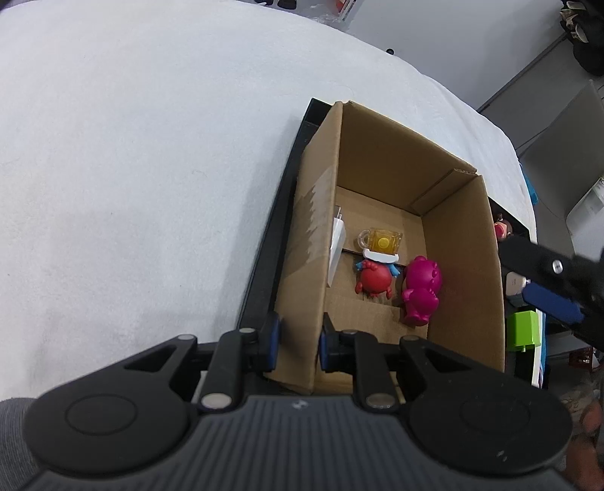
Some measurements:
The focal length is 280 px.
(1) How far into the scene is the spot at pixel (410, 36), counting from the camera?
Solution: approximately 1027mm
(2) Looking at this photo, what's the depth of the spot at pixel (344, 345)?
Solution: approximately 102mm
(3) Hey, which is nearer the camera, the spot at pixel (224, 61) or the spot at pixel (359, 266)?
Solution: the spot at pixel (359, 266)
